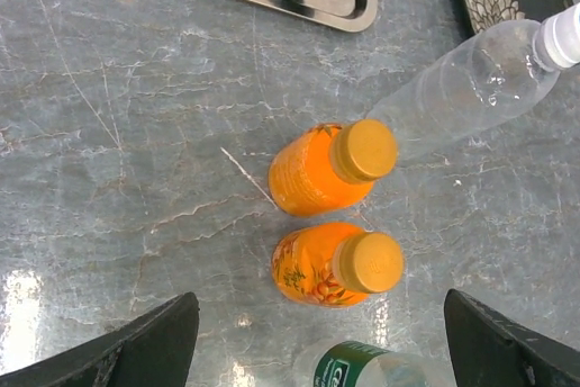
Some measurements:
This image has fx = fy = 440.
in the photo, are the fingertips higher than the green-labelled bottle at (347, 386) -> yes
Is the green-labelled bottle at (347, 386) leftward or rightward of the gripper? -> right
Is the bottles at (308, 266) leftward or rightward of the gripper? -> left
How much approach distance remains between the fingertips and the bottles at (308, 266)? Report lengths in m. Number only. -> 0.108
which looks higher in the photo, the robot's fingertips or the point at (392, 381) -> the robot's fingertips
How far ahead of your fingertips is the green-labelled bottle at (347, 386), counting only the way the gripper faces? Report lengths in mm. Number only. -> 29
